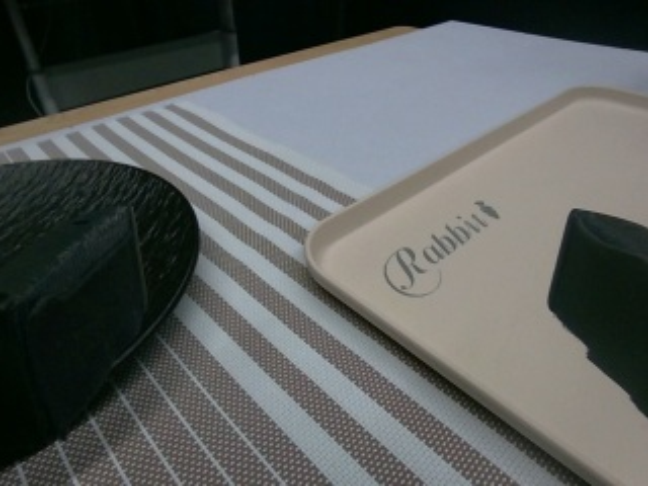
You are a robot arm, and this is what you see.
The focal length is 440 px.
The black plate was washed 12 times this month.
Input: Does point <507, 395> appear closer to the camera than the plate at <11, 225> in this picture? Return a boolean.
Output: True
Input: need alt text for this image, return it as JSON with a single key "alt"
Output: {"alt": "Close view of a table with a striped woven placemat, a black plate and a beige tray between two dark gripper fingers"}
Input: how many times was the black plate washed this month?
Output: 12 times
Input: In terms of distance from the camera, does point <610, 355> exceed the tray at <517, 193>? Return a boolean.
Output: False
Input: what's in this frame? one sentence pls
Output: A round black textured plate and a beige tray with a logo sit on a brown and white striped mat on a table, with dark gripper fingers showing at the left and right edges.
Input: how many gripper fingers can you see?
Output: two
